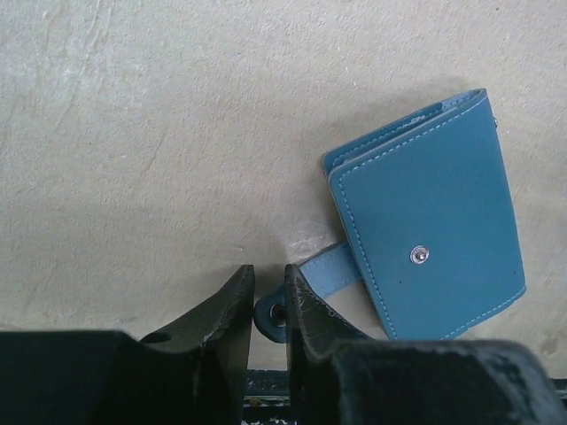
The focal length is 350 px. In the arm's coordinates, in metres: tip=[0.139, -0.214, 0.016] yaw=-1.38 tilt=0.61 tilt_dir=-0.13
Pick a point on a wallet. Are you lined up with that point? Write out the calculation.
Wallet: pixel (420, 190)
Spot straight below the gripper: (266, 267)
Offset right in the image ~ 0.059 m
Offset up in the image ~ 0.036 m
Image right, in the arm's axes = (cos(yaw), sin(yaw)) = (cos(-1.38), sin(-1.38)) = (0.190, -0.982)
Image up, in the arm's axes = (-sin(yaw), cos(yaw)) = (0.982, 0.190)
Move = offset right * image right + offset up * image up = 0.059 * (0.190, -0.982) + 0.036 * (0.982, 0.190) = (0.047, -0.051) m
Goal = tip + move = (0.139, -0.214) + (0.047, -0.051) = (0.186, -0.265) m
Length of the move = sqrt(0.047**2 + (-0.051)**2) = 0.069 m
Lined up (within 0.02 m)? 0.069 >= 0.02, so no
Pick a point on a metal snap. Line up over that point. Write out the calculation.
Metal snap: pixel (420, 252)
Spot straight below the gripper: (266, 267)
Offset right in the image ~ 0.063 m
Offset up in the image ~ 0.009 m
Image right, in the arm's axes = (cos(yaw), sin(yaw)) = (cos(-1.38), sin(-1.38)) = (0.190, -0.982)
Image up, in the arm's axes = (-sin(yaw), cos(yaw)) = (0.982, 0.190)
Move = offset right * image right + offset up * image up = 0.063 * (0.190, -0.982) + 0.009 * (0.982, 0.190) = (0.021, -0.060) m
Goal = tip + move = (0.139, -0.214) + (0.021, -0.060) = (0.160, -0.274) m
Length of the move = sqrt(0.021**2 + (-0.060)**2) = 0.064 m
Lined up to begin with (within 0.02 m)? 0.064 >= 0.02, so no
